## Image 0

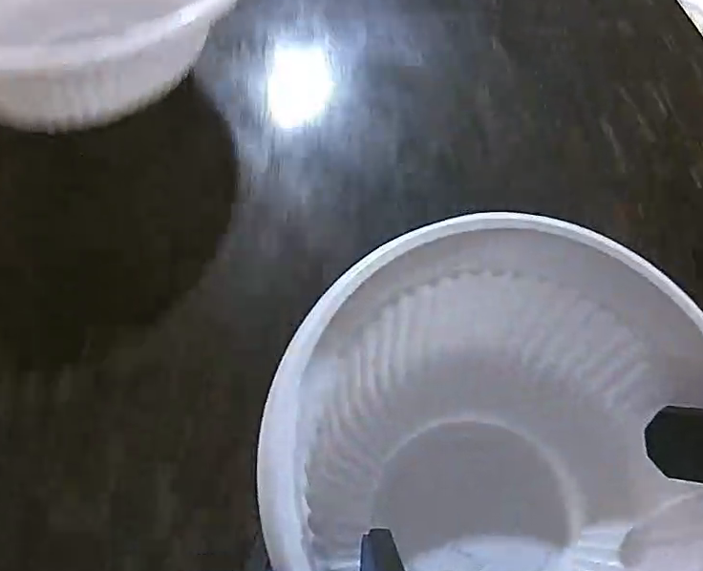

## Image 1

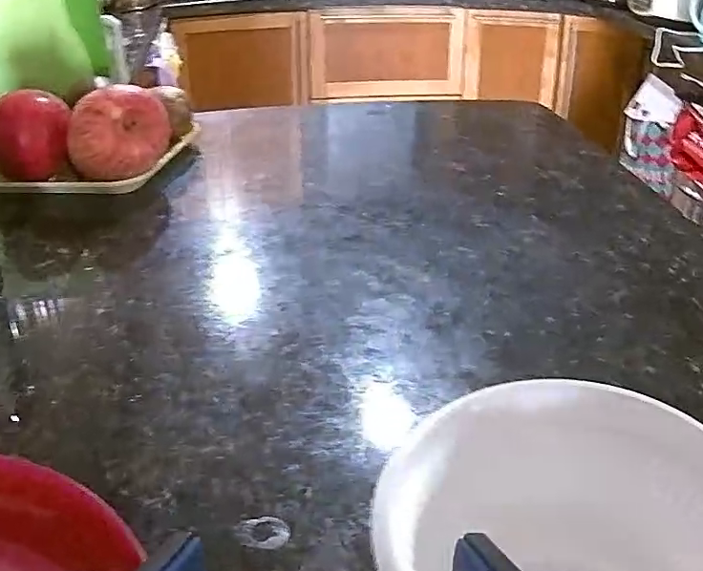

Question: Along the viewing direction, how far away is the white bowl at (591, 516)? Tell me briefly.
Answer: 218mm or so.

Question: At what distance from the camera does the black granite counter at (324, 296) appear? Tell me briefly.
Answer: Depth: 411mm.

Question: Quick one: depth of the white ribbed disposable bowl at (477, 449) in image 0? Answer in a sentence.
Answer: It's 178mm away.

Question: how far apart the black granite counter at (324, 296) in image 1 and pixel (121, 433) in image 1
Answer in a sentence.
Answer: I'd say 148mm.

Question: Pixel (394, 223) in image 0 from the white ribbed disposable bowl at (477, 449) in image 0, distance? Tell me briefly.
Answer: Approximately 99mm.

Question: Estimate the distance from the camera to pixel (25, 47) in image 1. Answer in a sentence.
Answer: Its depth is about 624mm.

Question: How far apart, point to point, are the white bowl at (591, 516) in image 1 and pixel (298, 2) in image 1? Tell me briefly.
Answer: Just about 2475mm.

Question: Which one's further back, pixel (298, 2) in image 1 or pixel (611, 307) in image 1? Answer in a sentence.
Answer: It would be pixel (298, 2) in image 1.

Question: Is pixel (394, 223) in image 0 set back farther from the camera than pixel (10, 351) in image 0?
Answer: yes

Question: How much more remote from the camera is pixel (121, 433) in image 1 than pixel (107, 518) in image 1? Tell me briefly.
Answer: Something like 84mm.

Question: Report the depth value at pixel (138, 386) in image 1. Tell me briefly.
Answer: 340mm or so.

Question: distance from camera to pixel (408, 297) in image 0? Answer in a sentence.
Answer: That's 162mm.

